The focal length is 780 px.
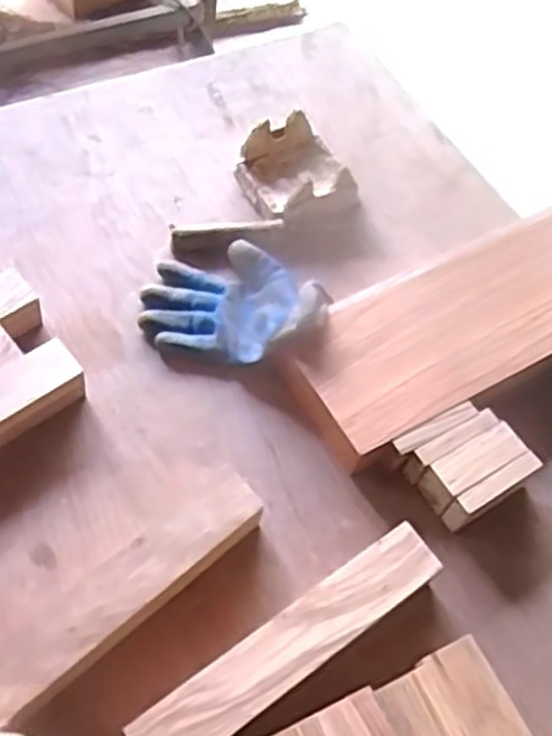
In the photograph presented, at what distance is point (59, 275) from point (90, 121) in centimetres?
23.7

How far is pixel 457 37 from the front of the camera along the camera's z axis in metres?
2.091

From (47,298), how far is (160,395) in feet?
0.472

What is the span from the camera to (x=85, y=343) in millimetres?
723

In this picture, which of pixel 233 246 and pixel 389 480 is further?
pixel 233 246

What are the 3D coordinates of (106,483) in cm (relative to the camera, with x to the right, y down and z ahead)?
(-14.1, 9.5, 64.6)

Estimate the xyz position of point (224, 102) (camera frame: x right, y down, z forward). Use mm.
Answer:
(-61, -315, 899)

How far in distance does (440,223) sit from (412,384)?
0.245 metres

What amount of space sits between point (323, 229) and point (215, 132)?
19.2cm

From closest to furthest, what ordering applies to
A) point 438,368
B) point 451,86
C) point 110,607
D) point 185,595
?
point 110,607 → point 185,595 → point 438,368 → point 451,86

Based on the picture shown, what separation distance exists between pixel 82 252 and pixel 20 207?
8.6 cm

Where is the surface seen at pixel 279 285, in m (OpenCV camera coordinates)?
(0.003, -0.079, 0.745)

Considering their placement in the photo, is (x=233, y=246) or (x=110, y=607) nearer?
(x=110, y=607)

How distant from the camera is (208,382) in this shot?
28.01 inches

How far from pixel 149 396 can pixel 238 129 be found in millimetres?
357

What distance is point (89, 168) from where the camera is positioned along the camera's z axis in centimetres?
82.8

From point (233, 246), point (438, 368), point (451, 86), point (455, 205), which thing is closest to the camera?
point (438, 368)

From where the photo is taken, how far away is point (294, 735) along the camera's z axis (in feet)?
1.760

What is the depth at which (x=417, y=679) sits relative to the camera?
1.846ft

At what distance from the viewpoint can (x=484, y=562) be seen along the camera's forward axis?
65.5 centimetres

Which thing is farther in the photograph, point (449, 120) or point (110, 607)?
point (449, 120)

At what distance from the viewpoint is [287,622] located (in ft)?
1.876

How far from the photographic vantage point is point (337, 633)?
0.572 m
